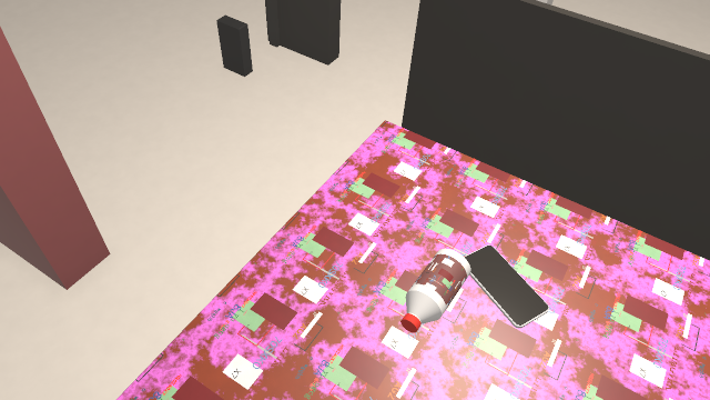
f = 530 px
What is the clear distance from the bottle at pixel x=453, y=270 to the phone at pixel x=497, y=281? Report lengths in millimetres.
Approx. 20 mm.
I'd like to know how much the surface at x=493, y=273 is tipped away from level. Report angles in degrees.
Approx. 0 degrees.
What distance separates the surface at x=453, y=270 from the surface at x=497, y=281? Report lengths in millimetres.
Approx. 110 mm.
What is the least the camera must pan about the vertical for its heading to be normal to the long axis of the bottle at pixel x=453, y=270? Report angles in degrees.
Approx. 55 degrees.
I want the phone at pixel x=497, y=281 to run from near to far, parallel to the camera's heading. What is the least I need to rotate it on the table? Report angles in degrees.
Approx. 34 degrees.
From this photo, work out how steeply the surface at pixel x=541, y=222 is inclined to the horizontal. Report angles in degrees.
Approx. 0 degrees.
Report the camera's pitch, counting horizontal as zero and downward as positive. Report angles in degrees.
Approx. 48 degrees.
